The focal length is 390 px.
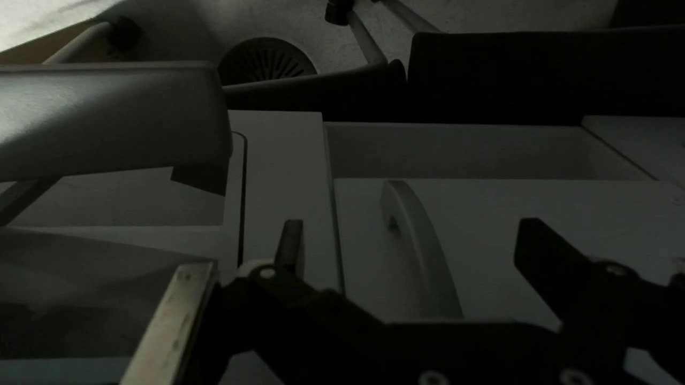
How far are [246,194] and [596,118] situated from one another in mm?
335

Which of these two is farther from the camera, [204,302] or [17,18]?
[17,18]

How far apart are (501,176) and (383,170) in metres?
0.110

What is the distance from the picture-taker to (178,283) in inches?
4.16

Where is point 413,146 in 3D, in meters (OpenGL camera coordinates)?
(0.065, 0.042, -0.356)

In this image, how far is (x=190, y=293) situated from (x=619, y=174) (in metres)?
0.354

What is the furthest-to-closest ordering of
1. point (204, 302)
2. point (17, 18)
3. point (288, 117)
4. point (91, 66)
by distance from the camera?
point (17, 18) → point (288, 117) → point (91, 66) → point (204, 302)

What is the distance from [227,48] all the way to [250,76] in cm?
7.2

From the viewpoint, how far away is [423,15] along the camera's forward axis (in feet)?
2.647

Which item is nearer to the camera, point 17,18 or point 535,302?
point 535,302

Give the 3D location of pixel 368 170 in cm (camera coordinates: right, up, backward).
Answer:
(2.4, 2.1, -35.7)

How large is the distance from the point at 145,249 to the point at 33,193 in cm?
8.3

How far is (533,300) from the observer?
19.9cm

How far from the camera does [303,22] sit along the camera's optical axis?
2.687 ft

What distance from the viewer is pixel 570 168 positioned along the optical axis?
0.365 metres

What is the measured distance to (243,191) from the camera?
0.833 feet

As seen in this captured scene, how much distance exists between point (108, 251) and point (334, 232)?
126 mm

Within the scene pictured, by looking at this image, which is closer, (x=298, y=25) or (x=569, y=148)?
(x=569, y=148)

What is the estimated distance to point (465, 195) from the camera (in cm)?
27.3

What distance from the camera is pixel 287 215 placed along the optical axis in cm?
23.6

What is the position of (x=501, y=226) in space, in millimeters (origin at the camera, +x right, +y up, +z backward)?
(100, -21, -247)

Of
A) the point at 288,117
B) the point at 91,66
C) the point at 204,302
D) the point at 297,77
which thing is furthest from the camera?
the point at 297,77

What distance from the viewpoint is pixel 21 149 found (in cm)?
19.8
